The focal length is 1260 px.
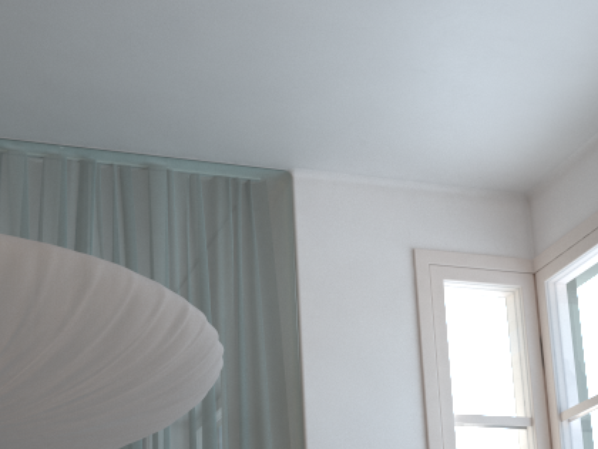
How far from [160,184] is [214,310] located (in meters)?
0.48

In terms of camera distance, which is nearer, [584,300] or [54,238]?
[54,238]

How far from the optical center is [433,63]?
3.97 m

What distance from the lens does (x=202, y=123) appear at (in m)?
4.24

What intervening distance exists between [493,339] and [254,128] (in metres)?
29.1

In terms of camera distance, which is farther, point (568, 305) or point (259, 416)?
point (568, 305)

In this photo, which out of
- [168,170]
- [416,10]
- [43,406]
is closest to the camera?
[43,406]

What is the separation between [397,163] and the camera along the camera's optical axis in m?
4.58

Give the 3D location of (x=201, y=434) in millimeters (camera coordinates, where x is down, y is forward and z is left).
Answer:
(683, 4079, 320)

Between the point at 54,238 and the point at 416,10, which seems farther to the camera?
the point at 54,238

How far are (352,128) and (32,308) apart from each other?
7.45 feet

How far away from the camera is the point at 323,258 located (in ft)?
14.7

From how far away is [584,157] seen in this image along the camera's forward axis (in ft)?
14.9

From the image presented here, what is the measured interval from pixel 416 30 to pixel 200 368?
155cm

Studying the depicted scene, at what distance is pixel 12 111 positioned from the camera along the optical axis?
411cm

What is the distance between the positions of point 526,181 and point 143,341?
8.72ft

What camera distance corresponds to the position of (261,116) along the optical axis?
421 cm

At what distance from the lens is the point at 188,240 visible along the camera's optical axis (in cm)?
434

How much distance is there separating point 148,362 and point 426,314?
2.20 metres

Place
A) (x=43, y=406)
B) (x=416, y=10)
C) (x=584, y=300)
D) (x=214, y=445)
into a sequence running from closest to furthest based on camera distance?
1. (x=43, y=406)
2. (x=416, y=10)
3. (x=214, y=445)
4. (x=584, y=300)

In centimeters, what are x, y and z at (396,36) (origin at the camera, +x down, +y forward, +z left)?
(-54, 382, -29)

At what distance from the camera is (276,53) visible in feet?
12.7

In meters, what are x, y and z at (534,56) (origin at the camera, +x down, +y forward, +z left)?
(-0.50, 3.96, -0.72)
